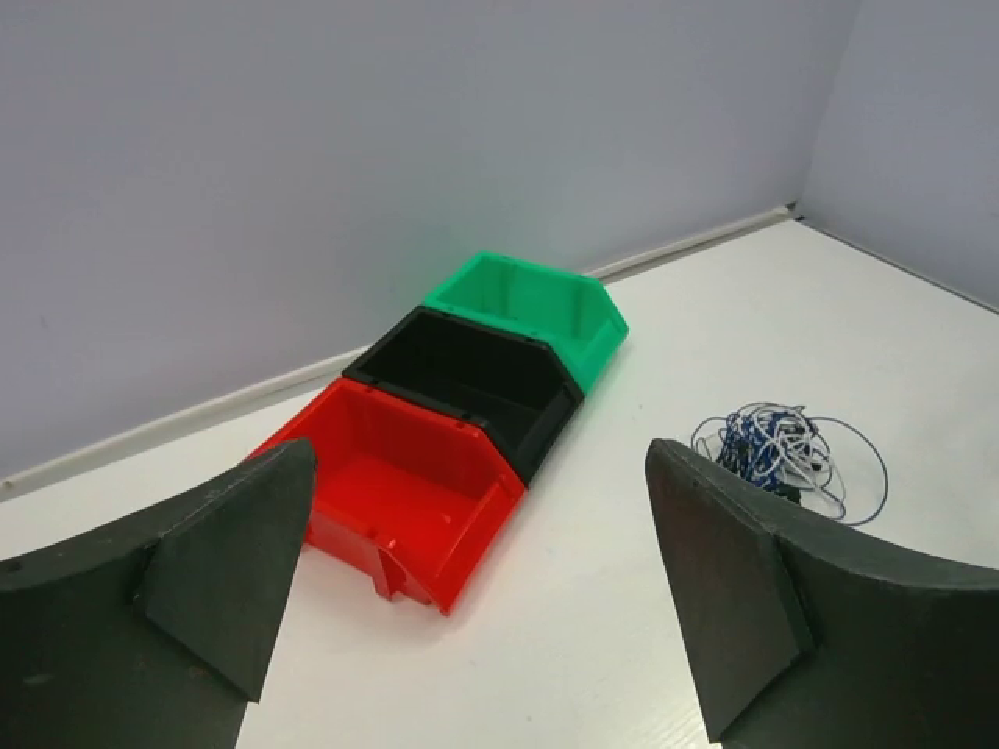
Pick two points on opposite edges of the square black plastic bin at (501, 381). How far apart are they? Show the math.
Actual span ≈ 17.9 cm
Edge pixels: (393, 328), (561, 428)
Apparent span = √((561 − 393)² + (428 − 328)²) = 196 px
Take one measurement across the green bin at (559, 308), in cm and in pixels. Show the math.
Actual span ≈ 18.1 cm
Edge pixels: (464, 266), (614, 349)
Apparent span = √((614 − 464)² + (349 − 266)²) = 171 px
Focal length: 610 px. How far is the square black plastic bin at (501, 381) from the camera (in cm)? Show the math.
Depth = focal length × actual span / apparent span = 610 × 17.9 / 196 = 55.7 cm
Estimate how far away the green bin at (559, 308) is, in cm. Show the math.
Depth = focal length × actual span / apparent span = 610 × 18.1 / 171 = 64.6 cm
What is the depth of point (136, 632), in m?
0.077
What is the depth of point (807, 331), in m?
0.682
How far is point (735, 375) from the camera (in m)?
0.628
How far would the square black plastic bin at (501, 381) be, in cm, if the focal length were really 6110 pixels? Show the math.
Depth = focal length × actual span / apparent span = 6110 × 17.9 / 196 = 558.0 cm
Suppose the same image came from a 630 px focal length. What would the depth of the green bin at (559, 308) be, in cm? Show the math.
Depth = focal length × actual span / apparent span = 630 × 18.1 / 171 = 66.7 cm
